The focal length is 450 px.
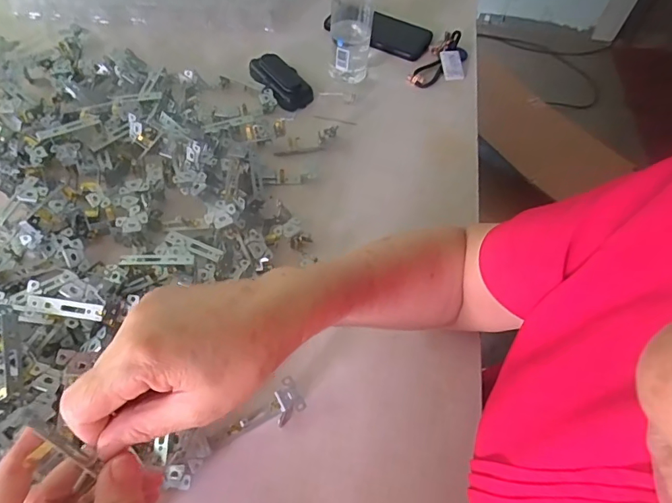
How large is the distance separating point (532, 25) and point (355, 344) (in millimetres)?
2390

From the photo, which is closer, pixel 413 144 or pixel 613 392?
pixel 613 392

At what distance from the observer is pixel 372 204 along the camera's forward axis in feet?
1.822

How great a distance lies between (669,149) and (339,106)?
2340 mm

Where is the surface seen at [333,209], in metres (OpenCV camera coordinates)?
(-0.003, -0.052, 0.543)

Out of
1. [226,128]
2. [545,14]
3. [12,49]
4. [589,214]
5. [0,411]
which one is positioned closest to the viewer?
[589,214]

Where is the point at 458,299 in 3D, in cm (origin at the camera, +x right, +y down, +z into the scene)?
(11.0, 4.4, 40.2)

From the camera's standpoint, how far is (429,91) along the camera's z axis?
0.669 metres

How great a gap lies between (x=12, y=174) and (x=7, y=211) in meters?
0.055

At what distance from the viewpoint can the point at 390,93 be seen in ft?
2.181

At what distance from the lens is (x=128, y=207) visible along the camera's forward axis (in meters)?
0.505

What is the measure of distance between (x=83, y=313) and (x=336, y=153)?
0.357 meters

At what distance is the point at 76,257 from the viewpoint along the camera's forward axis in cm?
45.6

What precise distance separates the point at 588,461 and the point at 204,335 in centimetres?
22.0

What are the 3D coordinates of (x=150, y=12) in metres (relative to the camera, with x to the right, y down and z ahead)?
(-0.290, -0.375, 0.698)

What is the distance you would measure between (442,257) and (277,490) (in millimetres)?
242

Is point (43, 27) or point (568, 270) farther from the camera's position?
point (43, 27)

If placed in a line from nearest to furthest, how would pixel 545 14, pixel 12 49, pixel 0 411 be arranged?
pixel 0 411 → pixel 12 49 → pixel 545 14

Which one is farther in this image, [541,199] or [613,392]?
[541,199]

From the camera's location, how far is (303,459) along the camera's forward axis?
39.5 centimetres

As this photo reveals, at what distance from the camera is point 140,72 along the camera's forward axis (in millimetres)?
630

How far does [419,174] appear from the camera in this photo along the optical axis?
593 millimetres

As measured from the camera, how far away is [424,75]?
67.4 centimetres
